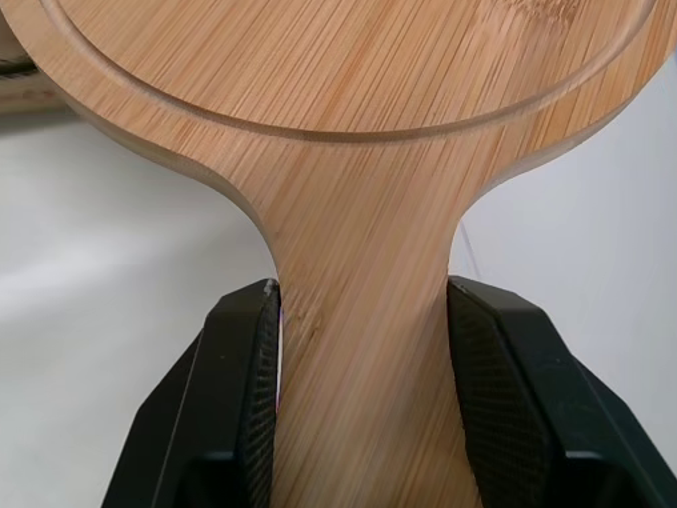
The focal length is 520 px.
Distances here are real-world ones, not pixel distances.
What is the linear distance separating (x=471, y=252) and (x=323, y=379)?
199 mm

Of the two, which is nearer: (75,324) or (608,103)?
(608,103)

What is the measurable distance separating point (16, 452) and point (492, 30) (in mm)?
172

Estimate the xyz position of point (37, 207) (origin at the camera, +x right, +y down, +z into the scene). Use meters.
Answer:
(-0.096, -0.015, 0.162)

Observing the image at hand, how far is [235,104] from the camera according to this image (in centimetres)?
11.0

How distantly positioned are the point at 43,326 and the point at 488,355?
0.464ft

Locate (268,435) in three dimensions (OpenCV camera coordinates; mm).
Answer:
(-10, 27, 78)

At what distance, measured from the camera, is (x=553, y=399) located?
0.06 metres

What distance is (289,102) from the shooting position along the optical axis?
0.365 ft

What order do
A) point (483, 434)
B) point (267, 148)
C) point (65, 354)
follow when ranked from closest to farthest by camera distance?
1. point (483, 434)
2. point (267, 148)
3. point (65, 354)

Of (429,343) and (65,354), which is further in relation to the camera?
(65,354)

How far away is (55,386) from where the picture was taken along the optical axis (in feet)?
0.52

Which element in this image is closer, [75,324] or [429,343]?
[429,343]

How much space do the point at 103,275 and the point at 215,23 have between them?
9.3 centimetres

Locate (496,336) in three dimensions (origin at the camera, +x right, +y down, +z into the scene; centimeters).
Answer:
(2.1, 1.1, 7.2)

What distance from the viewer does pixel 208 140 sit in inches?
4.22

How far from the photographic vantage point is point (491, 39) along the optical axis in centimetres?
11.9

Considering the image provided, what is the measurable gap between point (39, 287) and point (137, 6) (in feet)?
0.30

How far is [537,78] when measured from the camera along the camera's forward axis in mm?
116

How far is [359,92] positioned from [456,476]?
77mm

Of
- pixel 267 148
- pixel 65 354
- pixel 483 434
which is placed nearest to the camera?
pixel 483 434

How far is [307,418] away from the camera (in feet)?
0.28

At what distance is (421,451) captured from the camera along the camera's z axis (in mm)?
85
